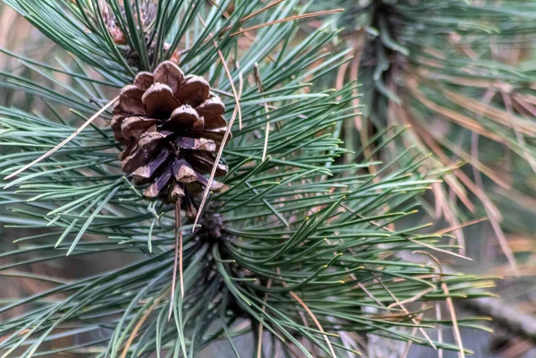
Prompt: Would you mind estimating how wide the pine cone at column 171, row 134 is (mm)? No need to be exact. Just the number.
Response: 38

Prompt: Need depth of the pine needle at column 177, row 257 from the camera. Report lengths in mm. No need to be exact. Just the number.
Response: 315

